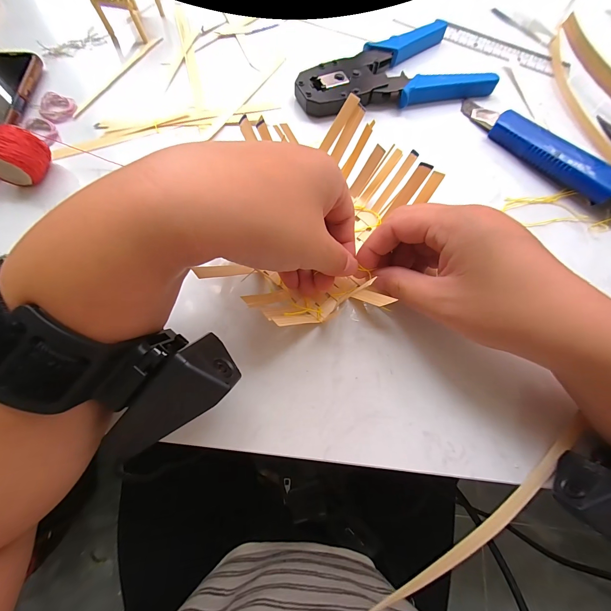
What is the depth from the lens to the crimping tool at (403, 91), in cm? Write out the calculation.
Edges: (296, 100), (495, 73)
Actual size across the view ≈ 19.9 cm
Size in the image = √((495 - 296)² + (100 - 73)²) = 201 px
Focal length ≈ 290 px
Depth = focal length × actual size / size in the image = 290 × 19.9 / 201 = 28.7 cm
